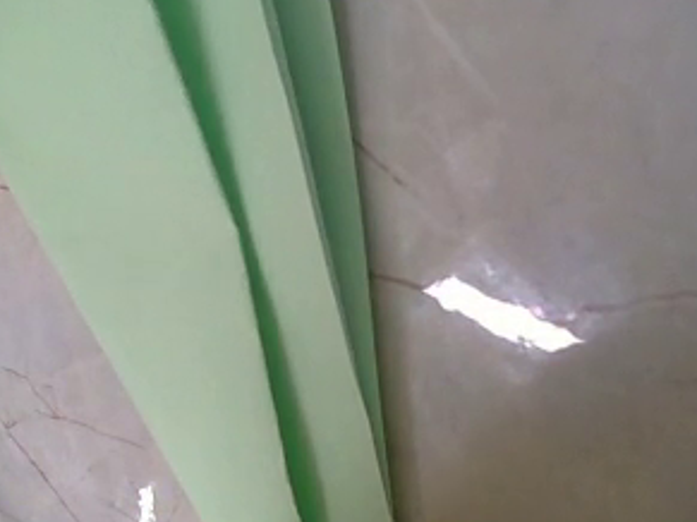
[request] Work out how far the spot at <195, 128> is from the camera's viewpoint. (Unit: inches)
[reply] 3.0 inches.
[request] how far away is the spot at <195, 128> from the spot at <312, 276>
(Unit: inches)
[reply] 0.6 inches.
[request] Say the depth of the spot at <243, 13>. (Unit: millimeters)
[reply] 70 millimeters.
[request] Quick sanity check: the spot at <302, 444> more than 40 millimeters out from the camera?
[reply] Yep.
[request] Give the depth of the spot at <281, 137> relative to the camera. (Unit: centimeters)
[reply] 7.2 centimeters.
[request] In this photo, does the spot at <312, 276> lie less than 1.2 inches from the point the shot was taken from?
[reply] Nope.
